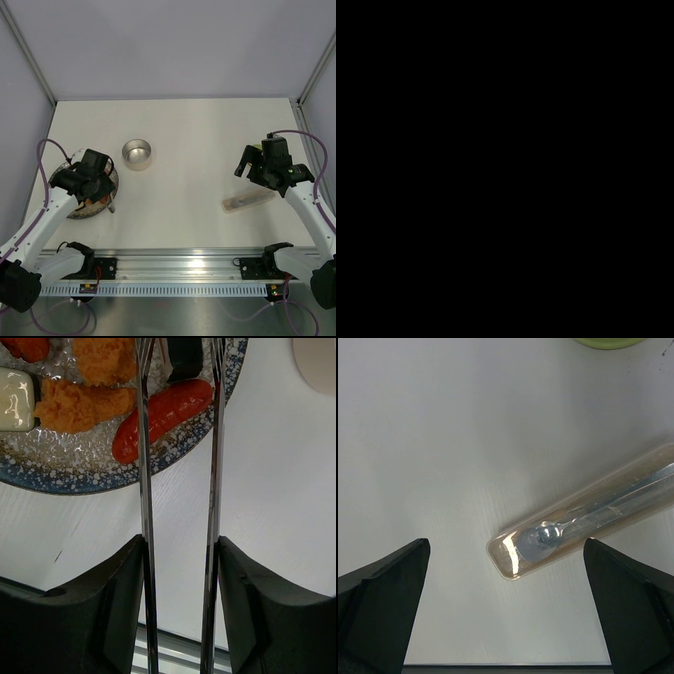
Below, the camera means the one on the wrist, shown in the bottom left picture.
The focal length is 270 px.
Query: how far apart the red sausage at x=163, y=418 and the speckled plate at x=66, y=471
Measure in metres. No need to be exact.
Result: 0.09 metres
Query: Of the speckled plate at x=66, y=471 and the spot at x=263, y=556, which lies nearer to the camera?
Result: The speckled plate at x=66, y=471
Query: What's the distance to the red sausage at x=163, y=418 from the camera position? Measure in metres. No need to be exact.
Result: 0.21 metres
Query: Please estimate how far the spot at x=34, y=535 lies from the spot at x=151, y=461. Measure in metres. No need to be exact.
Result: 0.13 metres
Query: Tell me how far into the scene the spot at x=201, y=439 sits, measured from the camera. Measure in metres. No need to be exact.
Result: 0.23 metres
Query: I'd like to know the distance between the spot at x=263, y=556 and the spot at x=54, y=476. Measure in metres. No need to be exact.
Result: 0.24 metres
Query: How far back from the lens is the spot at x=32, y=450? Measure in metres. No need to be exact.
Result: 0.23 metres
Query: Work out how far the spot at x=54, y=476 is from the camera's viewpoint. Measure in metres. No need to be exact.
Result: 0.23 metres
